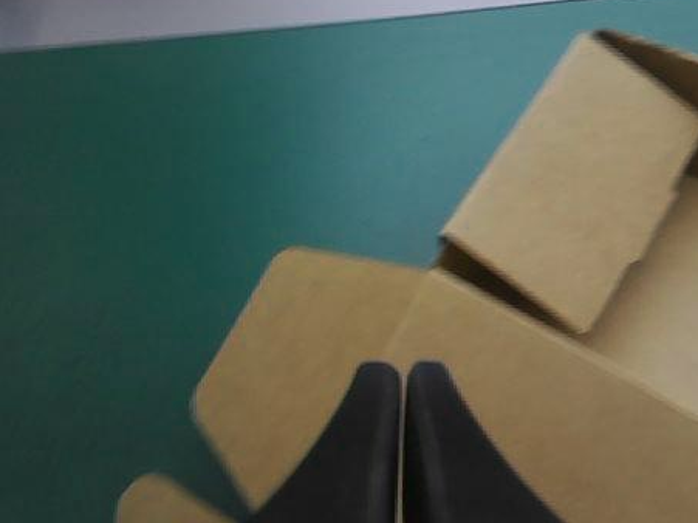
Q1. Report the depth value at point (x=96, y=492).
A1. The distance from the camera to point (x=96, y=492) comes out to 50.2 cm.

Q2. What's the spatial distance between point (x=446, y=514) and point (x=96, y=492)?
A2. The distance of point (x=446, y=514) from point (x=96, y=492) is about 47.0 cm.

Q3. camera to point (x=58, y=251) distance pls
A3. The range from the camera to point (x=58, y=251) is 59.6 cm.

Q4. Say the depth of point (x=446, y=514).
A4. Seen from the camera, point (x=446, y=514) lies at a depth of 7.9 cm.

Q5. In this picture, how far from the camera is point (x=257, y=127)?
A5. Looking through the camera, point (x=257, y=127) is about 61.9 cm away.

